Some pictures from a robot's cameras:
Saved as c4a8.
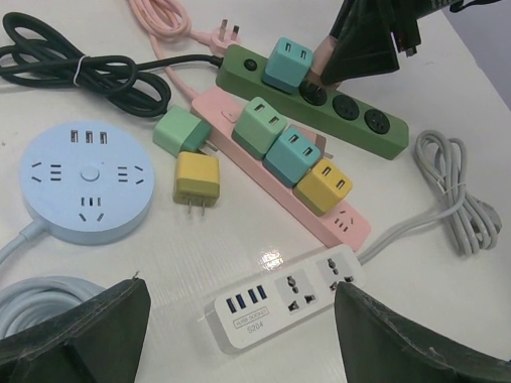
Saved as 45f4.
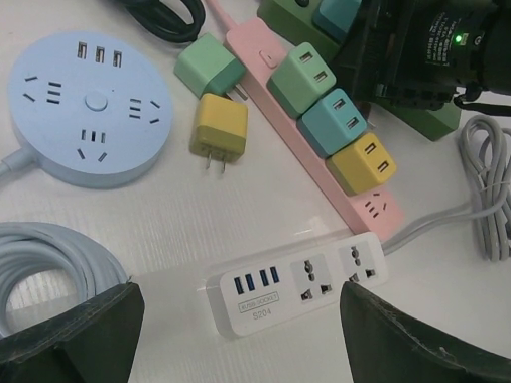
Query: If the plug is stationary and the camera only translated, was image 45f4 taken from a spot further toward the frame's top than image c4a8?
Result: No.
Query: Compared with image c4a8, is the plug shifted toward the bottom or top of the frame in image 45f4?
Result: Top.
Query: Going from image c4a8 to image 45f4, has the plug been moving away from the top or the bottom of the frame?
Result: The bottom.
